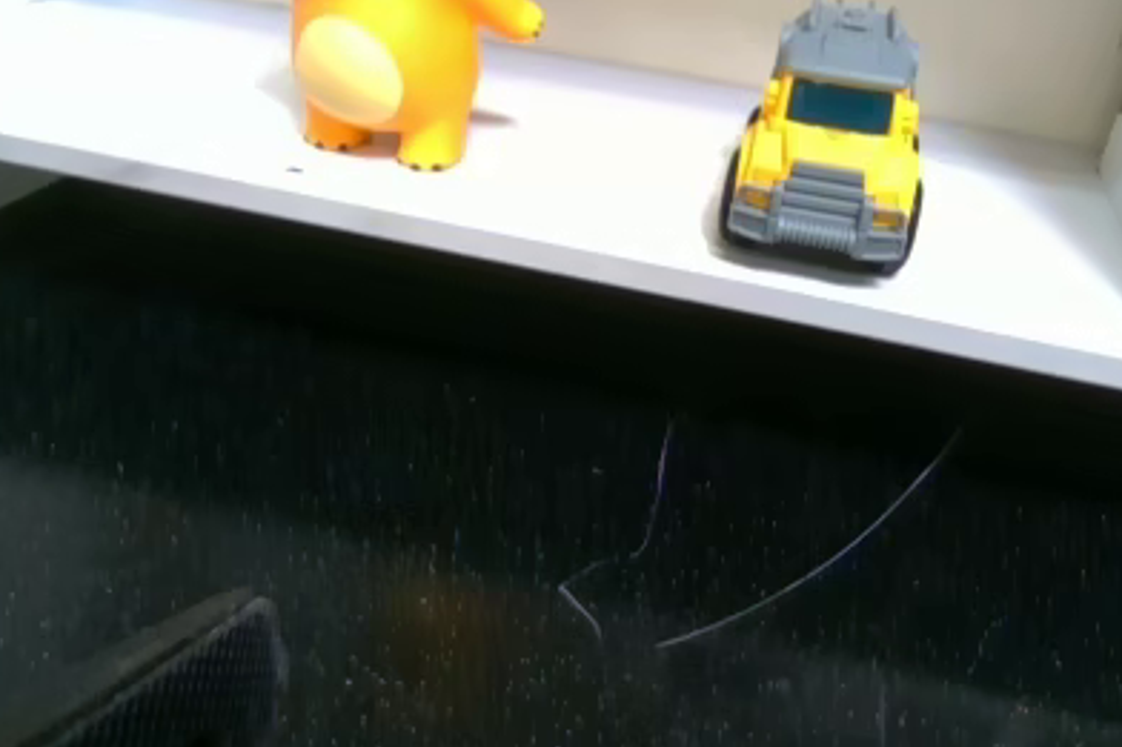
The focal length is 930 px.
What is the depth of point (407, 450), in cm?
35.7
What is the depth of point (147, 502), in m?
0.319
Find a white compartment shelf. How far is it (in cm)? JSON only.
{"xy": [636, 178], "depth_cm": 35.3}
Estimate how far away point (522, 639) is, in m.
0.289
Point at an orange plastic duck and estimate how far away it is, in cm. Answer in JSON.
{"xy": [379, 4], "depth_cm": 30.5}
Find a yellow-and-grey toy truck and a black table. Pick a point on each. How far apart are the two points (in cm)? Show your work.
Yellow-and-grey toy truck: pixel (840, 133), depth ≈ 28.8 cm
Black table: pixel (493, 519), depth ≈ 33.1 cm
Offset in the image plane ≈ 17.1 cm
Depth offset = 33.1 - 28.8 = 4.3 cm
Total distance = √(offset in the image plane² + depth offset²) = √(17.1² + 4.3²) = 17.6 cm
